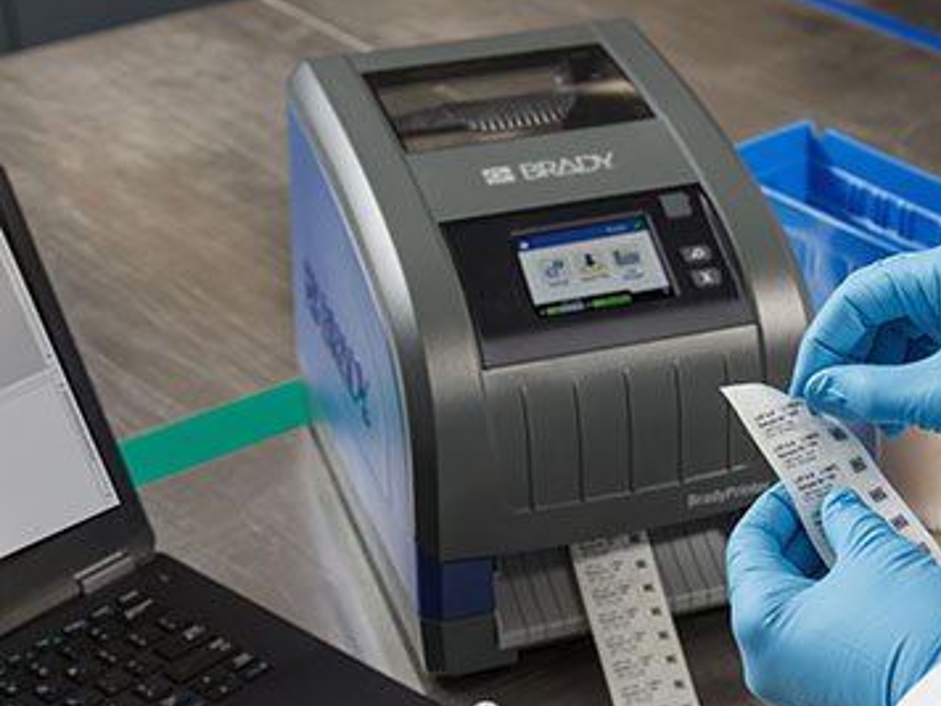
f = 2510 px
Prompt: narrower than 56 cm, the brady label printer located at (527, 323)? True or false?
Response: true

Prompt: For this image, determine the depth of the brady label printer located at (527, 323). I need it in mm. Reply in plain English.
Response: In camera coordinates, the brady label printer located at (527, 323) has a depth of 1325 mm.

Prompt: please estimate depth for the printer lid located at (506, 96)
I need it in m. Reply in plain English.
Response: In this image, the depth of the printer lid located at (506, 96) is roughly 1.496 m.

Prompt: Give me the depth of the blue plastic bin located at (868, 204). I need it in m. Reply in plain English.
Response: The camera sees the blue plastic bin located at (868, 204) at a depth of 1.600 m.

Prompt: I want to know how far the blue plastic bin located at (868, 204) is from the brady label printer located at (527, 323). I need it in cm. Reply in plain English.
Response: The blue plastic bin located at (868, 204) and the brady label printer located at (527, 323) sit about 34.8 cm from each other.

